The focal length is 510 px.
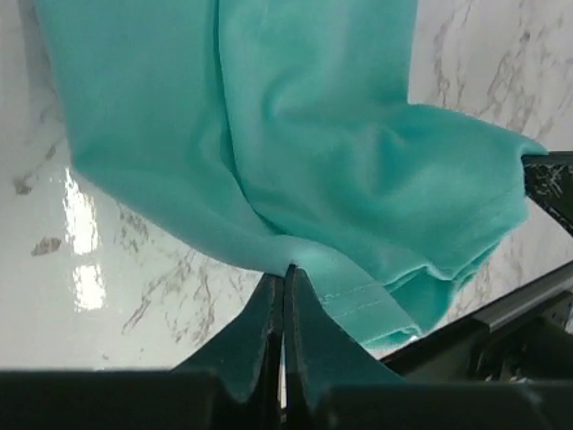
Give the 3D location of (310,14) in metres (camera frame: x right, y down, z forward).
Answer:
(0.011, -0.090, 0.229)

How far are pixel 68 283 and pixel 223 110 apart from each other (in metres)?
0.10

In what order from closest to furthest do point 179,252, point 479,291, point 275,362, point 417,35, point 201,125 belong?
point 275,362 → point 201,125 → point 179,252 → point 417,35 → point 479,291

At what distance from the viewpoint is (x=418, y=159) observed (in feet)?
0.72

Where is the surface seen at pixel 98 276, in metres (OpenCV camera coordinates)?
(-0.078, 0.026, 0.211)

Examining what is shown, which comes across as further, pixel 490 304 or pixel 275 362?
pixel 490 304

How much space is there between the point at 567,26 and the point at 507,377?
0.33 meters

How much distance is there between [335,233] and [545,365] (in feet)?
1.24

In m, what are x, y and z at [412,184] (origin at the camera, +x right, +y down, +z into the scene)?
(0.054, -0.013, 0.217)

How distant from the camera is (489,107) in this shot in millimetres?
360

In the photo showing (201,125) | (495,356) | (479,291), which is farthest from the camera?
(495,356)

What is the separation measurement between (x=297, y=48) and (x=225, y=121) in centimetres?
4.8

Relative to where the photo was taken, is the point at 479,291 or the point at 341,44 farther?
the point at 479,291

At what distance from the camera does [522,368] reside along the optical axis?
1.667 feet

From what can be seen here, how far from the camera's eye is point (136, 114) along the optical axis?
19.2 cm

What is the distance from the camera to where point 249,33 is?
21.3 centimetres

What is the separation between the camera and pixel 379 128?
24.6cm

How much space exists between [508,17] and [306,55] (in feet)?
0.61

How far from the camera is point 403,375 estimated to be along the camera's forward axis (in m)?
0.40

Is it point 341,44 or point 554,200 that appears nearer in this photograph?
point 554,200

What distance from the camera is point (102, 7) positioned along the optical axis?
175mm

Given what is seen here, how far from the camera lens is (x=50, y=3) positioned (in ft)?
0.54

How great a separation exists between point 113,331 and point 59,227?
0.06 metres
